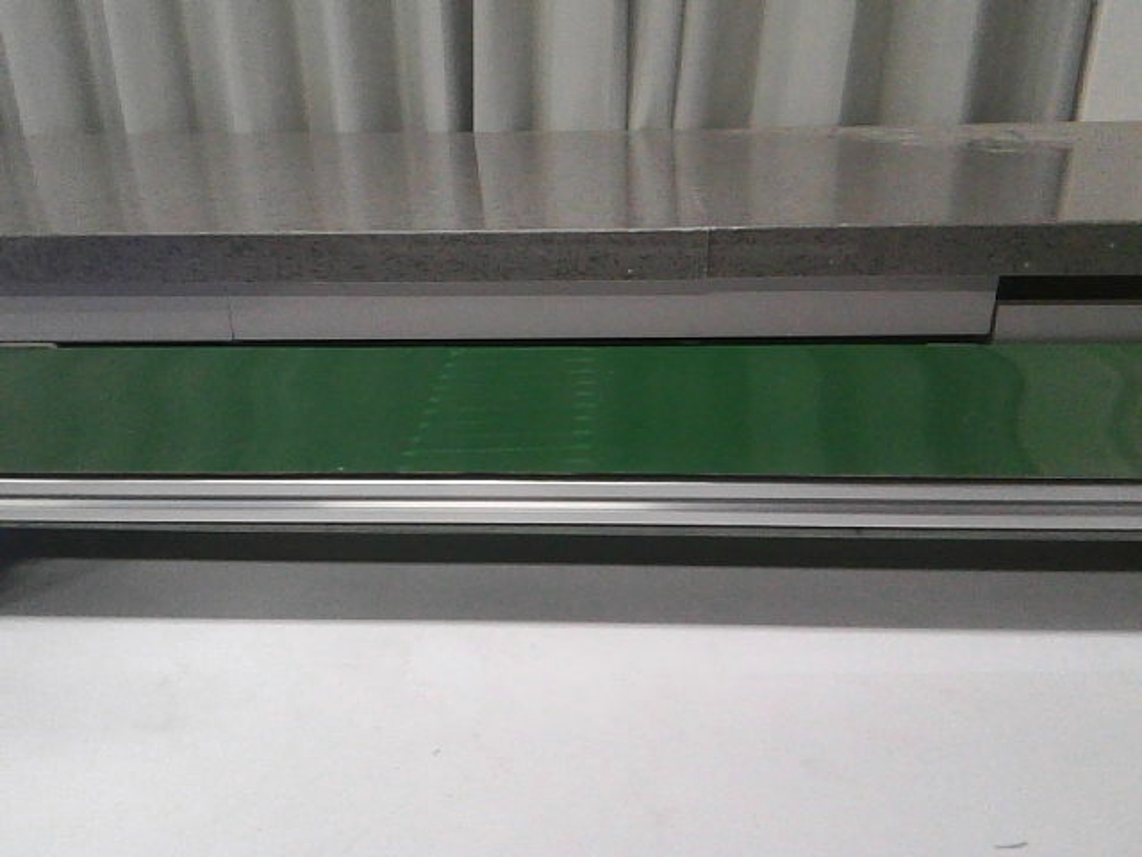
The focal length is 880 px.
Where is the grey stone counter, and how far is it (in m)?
(1064, 200), 1.203 m
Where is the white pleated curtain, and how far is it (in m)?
(68, 66), 1.270 m
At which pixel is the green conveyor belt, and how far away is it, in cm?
(912, 411), 40.4 cm
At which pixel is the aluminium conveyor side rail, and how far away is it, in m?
(450, 504), 0.367 m
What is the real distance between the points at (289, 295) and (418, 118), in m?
0.68
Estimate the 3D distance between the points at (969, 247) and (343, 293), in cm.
47.1
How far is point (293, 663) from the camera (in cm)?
35.7
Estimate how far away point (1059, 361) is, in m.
0.45
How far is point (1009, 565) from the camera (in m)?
0.41
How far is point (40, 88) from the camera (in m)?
1.25
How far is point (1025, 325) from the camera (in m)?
0.67
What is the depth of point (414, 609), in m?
0.39
